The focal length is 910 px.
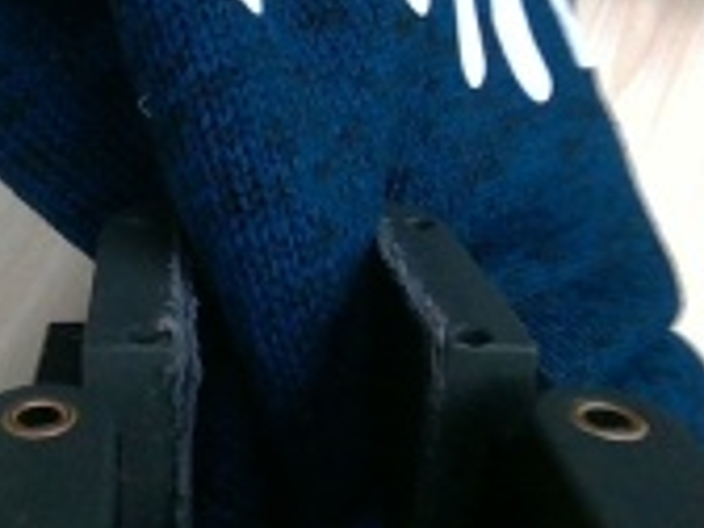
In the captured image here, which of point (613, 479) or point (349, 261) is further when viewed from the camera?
point (349, 261)

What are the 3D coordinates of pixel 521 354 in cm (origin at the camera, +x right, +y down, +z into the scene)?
(1.4, 0.7, 7.9)

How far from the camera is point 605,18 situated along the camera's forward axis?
0.316m

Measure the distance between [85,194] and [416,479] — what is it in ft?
0.166

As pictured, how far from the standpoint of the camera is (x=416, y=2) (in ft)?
0.396

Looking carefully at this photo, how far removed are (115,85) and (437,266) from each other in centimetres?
4.3

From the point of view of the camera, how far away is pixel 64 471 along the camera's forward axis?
2.49 inches

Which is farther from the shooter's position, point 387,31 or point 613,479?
point 387,31

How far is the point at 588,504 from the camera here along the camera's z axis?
67mm

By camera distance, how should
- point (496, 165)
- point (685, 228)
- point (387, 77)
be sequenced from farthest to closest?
point (685, 228)
point (496, 165)
point (387, 77)

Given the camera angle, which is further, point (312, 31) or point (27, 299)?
point (27, 299)

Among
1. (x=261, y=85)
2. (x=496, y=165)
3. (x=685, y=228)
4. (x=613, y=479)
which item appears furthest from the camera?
(x=685, y=228)

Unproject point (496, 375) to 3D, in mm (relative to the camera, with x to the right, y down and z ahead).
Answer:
(11, 9, 79)

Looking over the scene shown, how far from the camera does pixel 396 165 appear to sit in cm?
11.5

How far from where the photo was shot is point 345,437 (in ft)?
0.310

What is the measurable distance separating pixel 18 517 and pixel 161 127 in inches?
1.68

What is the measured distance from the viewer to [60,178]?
103mm

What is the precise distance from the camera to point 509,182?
0.450ft

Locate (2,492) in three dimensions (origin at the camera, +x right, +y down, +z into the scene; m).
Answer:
(-0.024, 0.016, 0.060)

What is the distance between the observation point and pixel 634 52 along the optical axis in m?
0.318

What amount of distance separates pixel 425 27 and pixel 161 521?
7.4cm

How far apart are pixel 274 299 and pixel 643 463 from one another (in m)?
0.036
